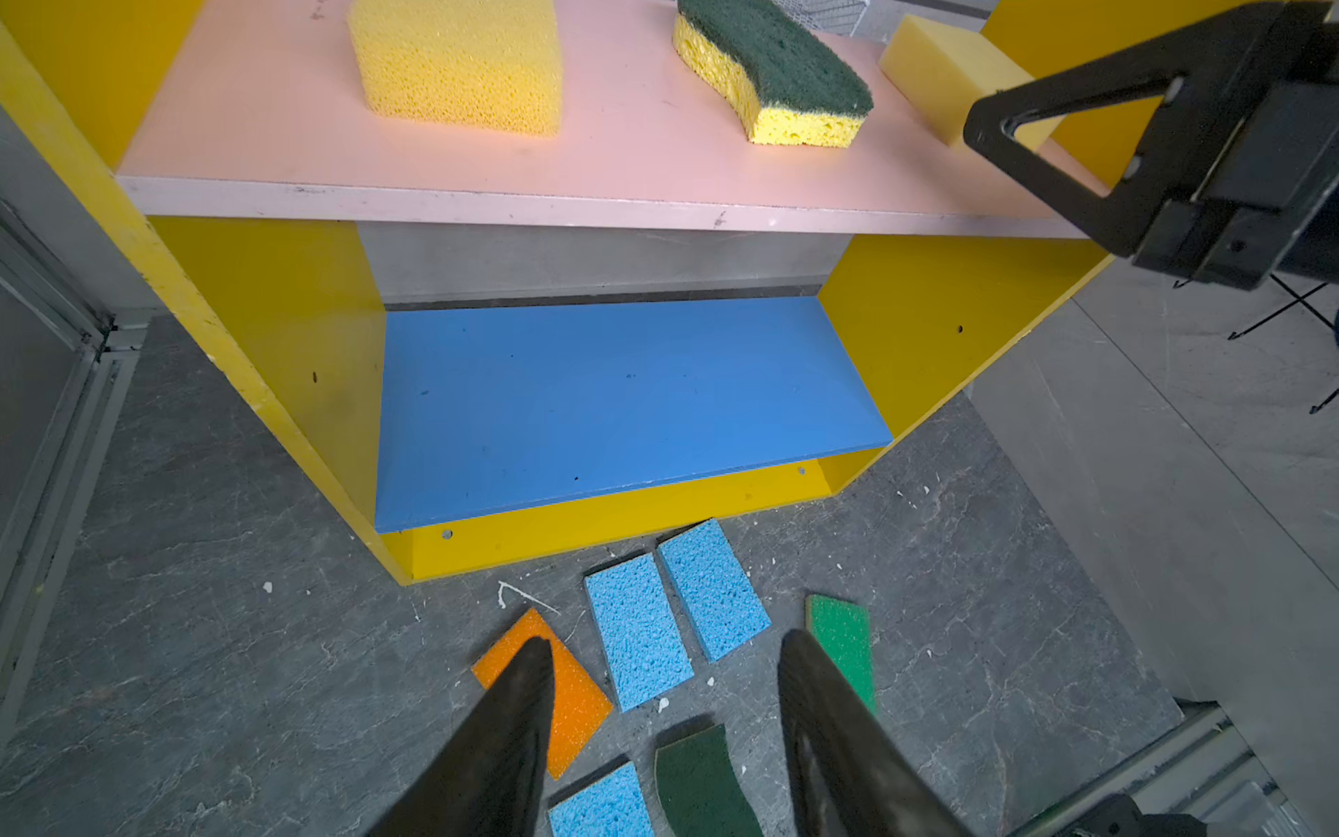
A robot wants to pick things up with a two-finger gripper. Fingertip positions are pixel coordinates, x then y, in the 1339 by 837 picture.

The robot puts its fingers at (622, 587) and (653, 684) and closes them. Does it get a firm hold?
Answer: No

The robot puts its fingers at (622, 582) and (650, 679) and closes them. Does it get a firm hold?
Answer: No

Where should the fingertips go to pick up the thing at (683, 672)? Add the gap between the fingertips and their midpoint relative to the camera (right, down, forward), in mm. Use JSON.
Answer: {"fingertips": [[593, 647], [675, 612]], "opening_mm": 90, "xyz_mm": [-34, 220, 476]}

